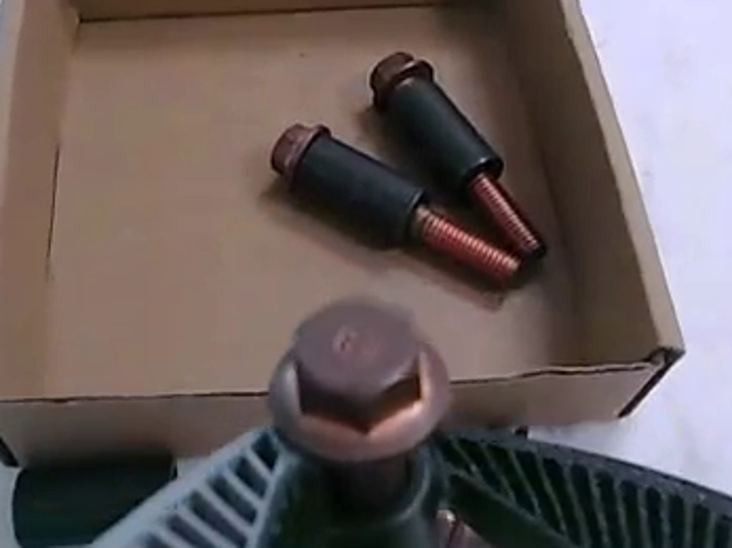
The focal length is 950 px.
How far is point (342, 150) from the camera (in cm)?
25.5
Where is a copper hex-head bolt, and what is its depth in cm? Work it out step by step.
Position in the image: (467, 165)
Endpoints: (381, 61), (544, 251)
Size in pixels = √((544 - 381)² + (251 - 61)²) = 250 px
Actual size ≈ 7.2 cm
Distance = focal length × actual size / size in pixels = 950 × 7.2 / 250 = 27.4 cm
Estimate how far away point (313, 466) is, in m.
0.115
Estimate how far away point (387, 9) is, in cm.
30.0
